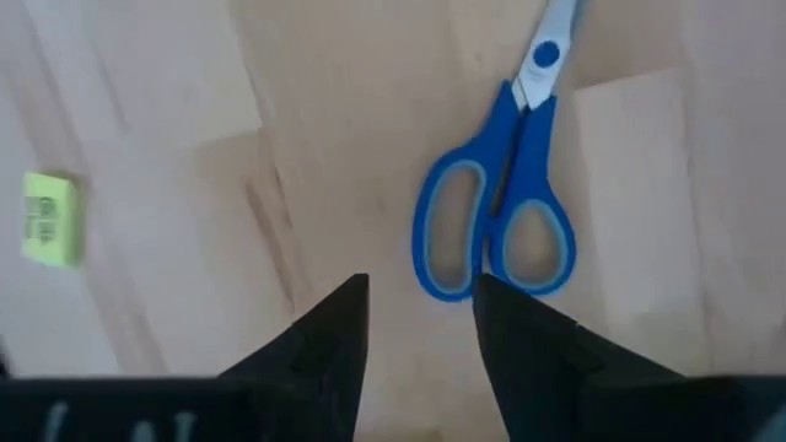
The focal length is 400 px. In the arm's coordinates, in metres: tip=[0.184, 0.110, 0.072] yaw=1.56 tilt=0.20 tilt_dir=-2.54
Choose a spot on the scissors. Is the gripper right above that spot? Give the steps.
Scissors: at (504, 201)
Going straight down, the gripper lands at: (437, 218)
Gap right in the picture ≈ 0.032 m
Gap up in the picture ≈ 0.009 m
Picture right, in the arm's axes = (cos(yaw), sin(yaw)) = (cos(1.56), sin(1.56)) = (0.011, 1.000)
Picture up, in the arm's axes = (-sin(yaw), cos(yaw)) = (-1.000, 0.011)
Move = gap right × picture right + gap up × picture up = 0.032 × (0.011, 1.000) + 0.009 × (-1.000, 0.011) = (-0.009, 0.032) m
Target = tip + move = (0.184, 0.110) + (-0.009, 0.032) = (0.175, 0.142) m
Length of the move = √((-0.009)² + 0.032²) = 0.033 m
Lined up (within 0.02 m)? 0.033 ≥ 0.02, so no
